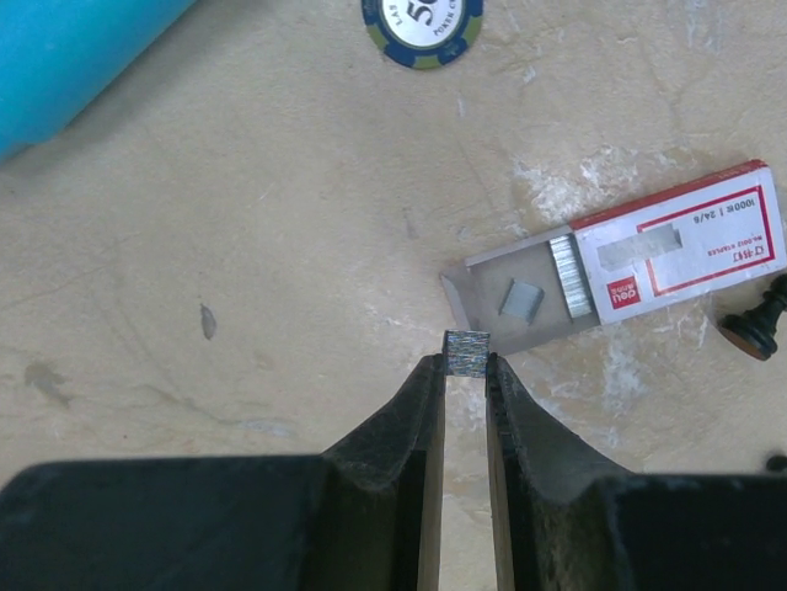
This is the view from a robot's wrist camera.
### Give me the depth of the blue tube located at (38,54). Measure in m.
Depth: 0.16 m.

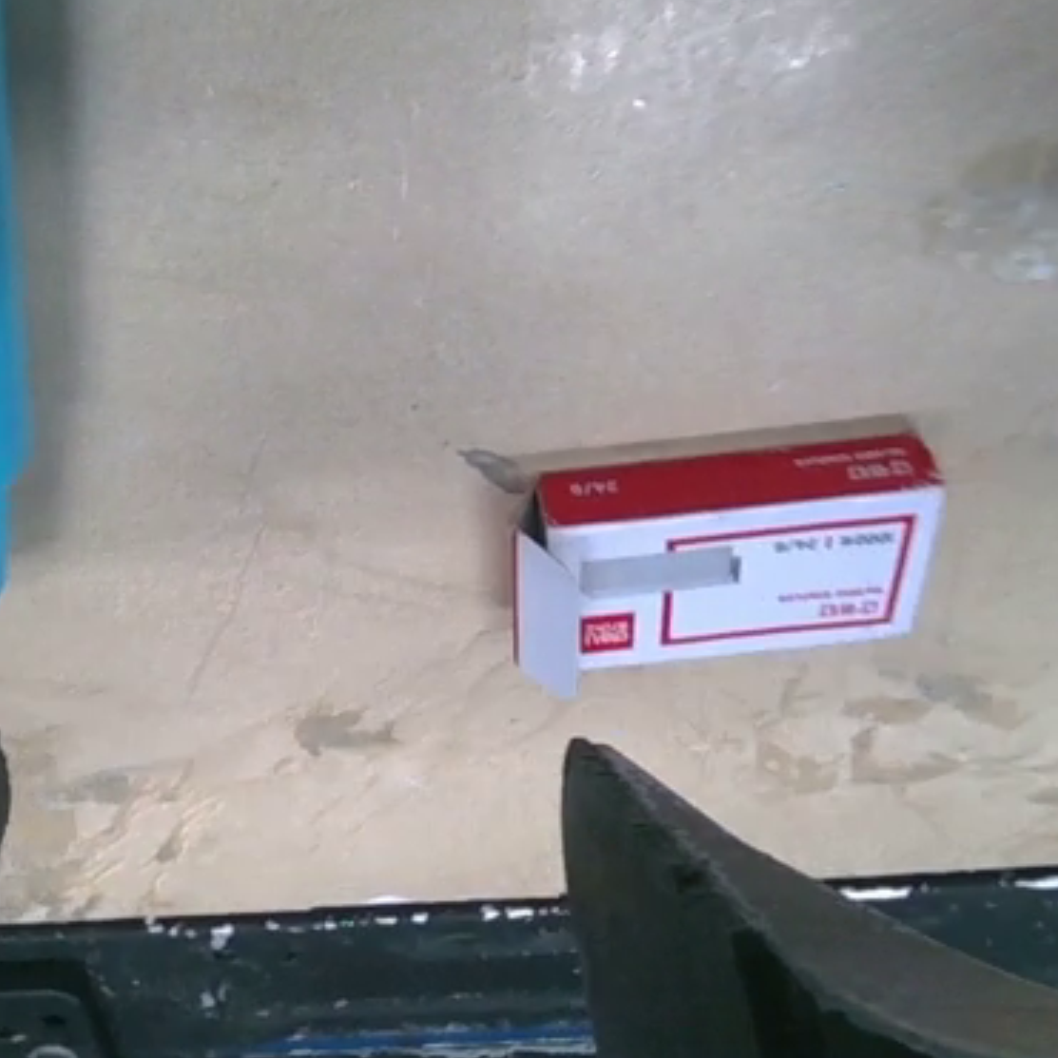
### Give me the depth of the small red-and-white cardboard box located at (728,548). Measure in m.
Depth: 0.21 m.

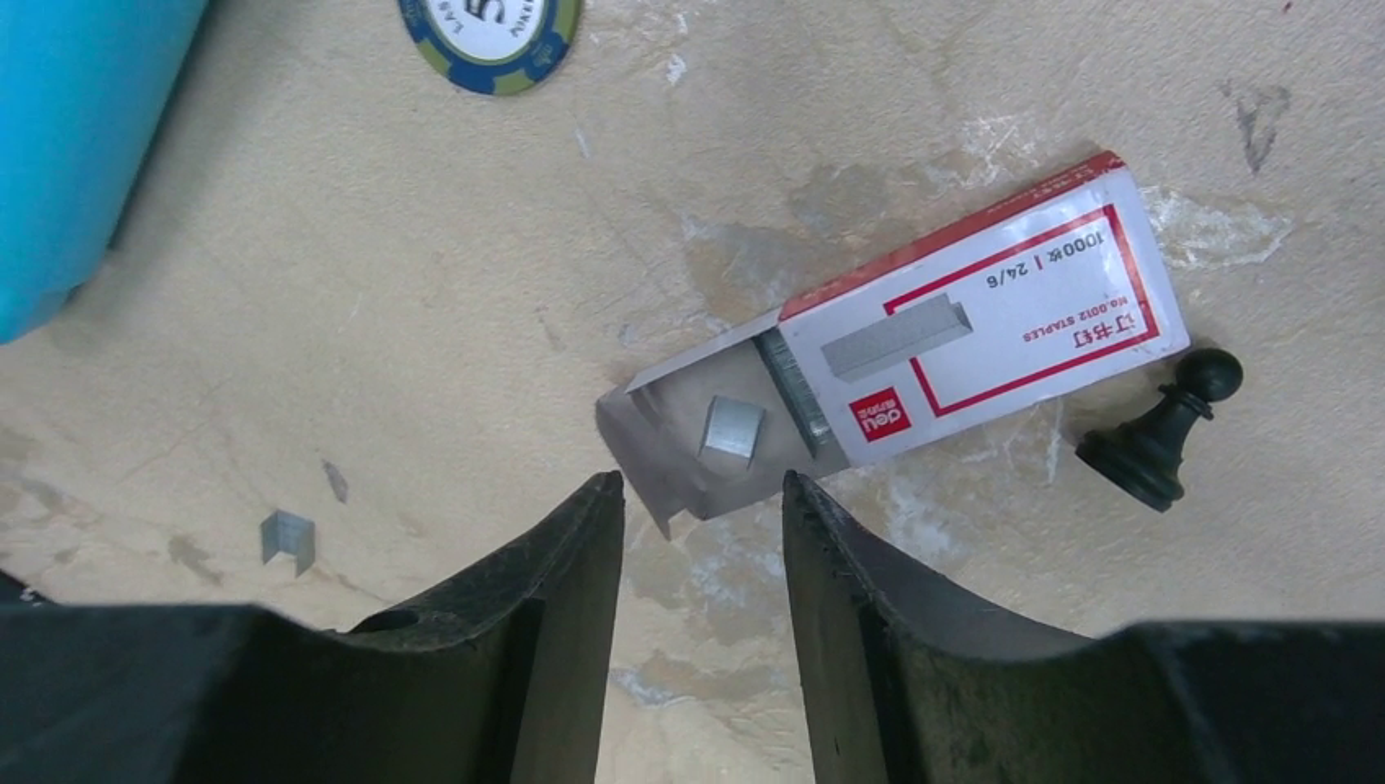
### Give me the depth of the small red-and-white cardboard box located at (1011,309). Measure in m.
Depth: 0.13 m.

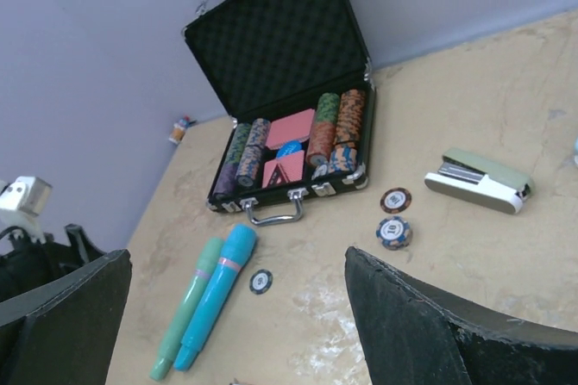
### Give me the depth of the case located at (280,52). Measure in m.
Depth: 0.65 m.

